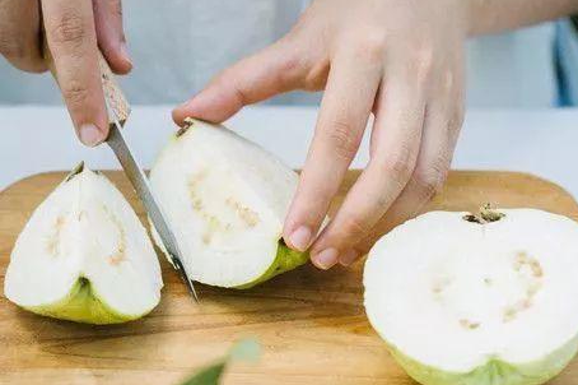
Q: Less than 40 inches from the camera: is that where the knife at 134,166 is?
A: Yes.
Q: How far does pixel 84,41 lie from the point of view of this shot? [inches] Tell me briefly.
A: The camera is separated from pixel 84,41 by 23.9 inches.
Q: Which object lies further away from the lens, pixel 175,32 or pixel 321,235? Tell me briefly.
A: From the camera's viewpoint, the farther of pixel 175,32 and pixel 321,235 is pixel 175,32.
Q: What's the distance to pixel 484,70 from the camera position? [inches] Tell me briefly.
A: The distance from the camera to pixel 484,70 is 32.7 inches.
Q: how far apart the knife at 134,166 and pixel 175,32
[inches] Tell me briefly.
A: Between the knife at 134,166 and pixel 175,32, the distance is 7.4 inches.
